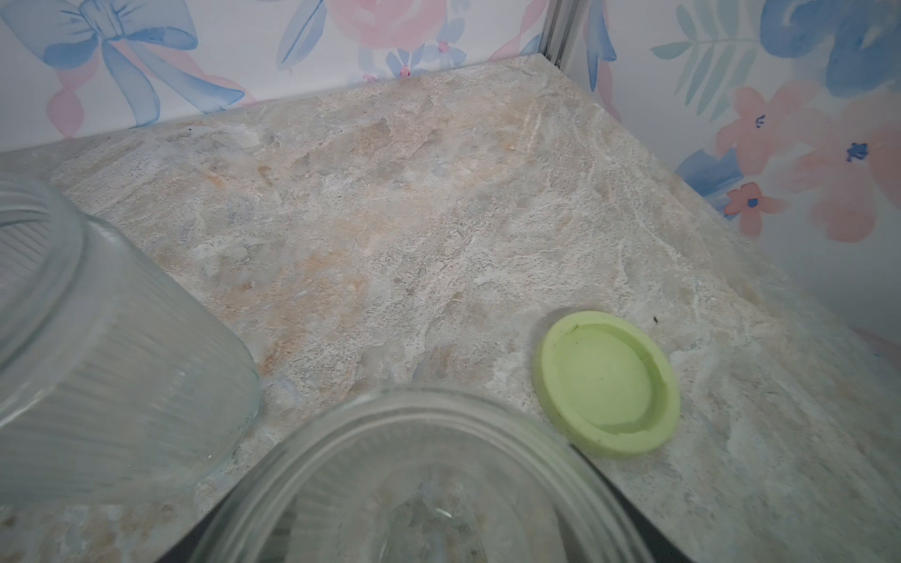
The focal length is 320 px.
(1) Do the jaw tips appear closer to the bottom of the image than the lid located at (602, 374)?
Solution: Yes.
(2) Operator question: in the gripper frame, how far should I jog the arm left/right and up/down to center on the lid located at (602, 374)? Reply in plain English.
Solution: The sideways and vertical offset from the gripper's axis to the lid located at (602, 374) is 105 mm to the right and 48 mm down.
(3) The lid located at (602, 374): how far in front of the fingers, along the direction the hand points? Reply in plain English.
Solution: About 90 mm along the axis.
